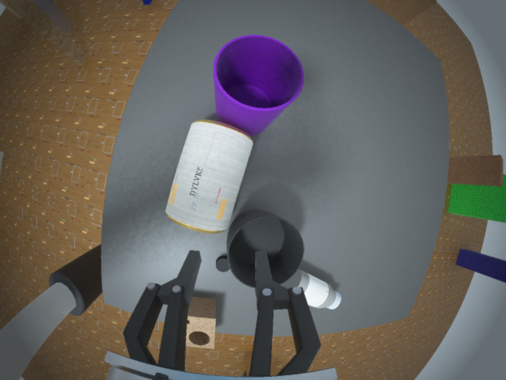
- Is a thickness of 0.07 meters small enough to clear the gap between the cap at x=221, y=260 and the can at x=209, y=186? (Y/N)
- N
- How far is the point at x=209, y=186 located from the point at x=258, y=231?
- 0.11 meters
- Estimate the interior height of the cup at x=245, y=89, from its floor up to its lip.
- 0.11 meters
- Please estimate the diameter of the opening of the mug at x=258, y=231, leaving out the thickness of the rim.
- 0.08 meters
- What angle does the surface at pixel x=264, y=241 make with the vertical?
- 90°
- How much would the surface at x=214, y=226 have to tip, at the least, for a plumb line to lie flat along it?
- 55°
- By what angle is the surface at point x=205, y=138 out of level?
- 18°
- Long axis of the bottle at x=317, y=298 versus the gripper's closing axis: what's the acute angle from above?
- 34°
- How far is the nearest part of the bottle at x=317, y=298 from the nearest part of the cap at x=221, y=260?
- 0.08 meters
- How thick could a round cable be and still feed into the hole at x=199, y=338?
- 0.03 meters
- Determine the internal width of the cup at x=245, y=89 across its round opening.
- 0.08 meters
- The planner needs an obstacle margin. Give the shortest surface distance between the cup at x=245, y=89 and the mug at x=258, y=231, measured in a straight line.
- 0.09 meters
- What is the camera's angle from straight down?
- 10°
